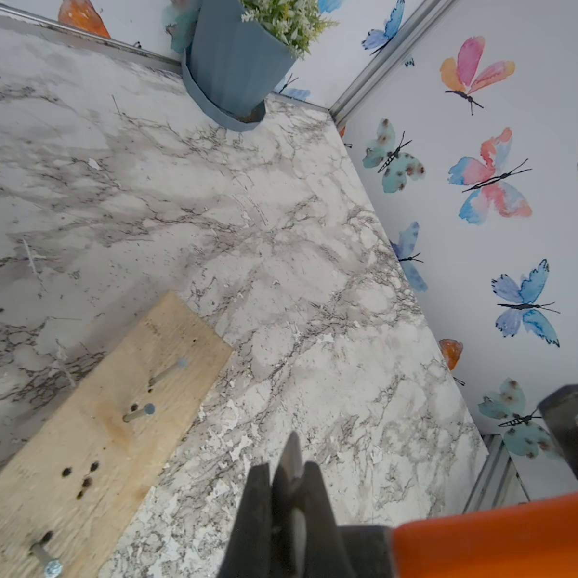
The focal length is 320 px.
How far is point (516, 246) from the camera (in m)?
0.567
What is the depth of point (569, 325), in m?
0.537
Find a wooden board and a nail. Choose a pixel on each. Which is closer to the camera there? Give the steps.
Wooden board: pixel (31, 502), depth: about 18.7 cm
Nail: pixel (147, 410), depth: about 23.8 cm
Depths: 18.7 < 23.8
Closer to the camera: wooden board
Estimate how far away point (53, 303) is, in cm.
26.2
